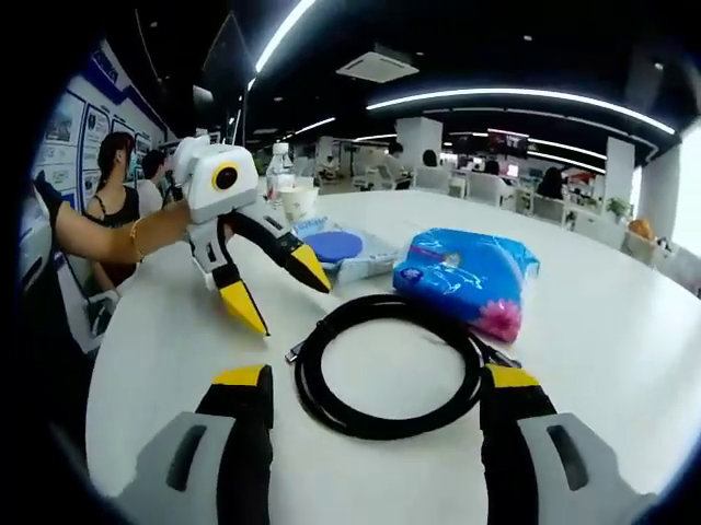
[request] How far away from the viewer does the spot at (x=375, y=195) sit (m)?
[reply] The camera is 0.925 m from the spot at (x=375, y=195).
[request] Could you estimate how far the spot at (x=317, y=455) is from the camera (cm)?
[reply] About 8.9 cm.
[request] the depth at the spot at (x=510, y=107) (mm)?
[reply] 3320 mm or so.
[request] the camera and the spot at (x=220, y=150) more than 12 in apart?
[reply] no
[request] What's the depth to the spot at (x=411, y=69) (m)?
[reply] Depth: 2.548 m.
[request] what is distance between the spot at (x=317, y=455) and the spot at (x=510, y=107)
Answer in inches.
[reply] I get 216.4 in.
